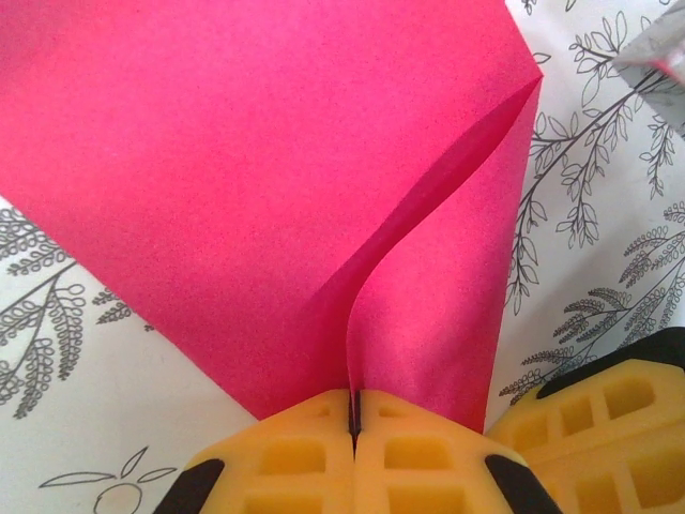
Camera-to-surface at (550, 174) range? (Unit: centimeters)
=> 10.5
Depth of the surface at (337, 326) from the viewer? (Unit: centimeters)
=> 9.0
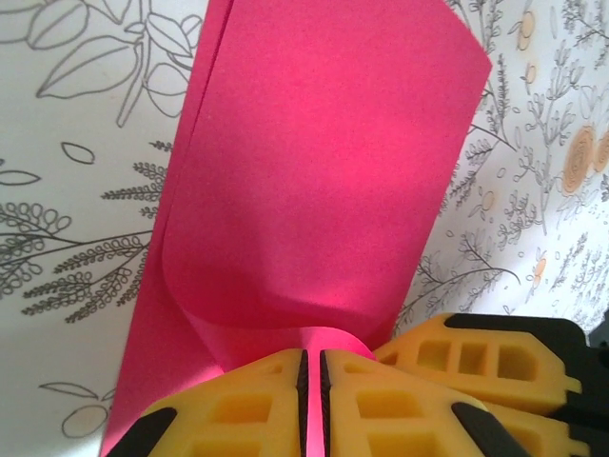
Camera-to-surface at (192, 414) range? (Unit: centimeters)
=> 6.2
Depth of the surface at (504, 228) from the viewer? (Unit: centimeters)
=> 17.9
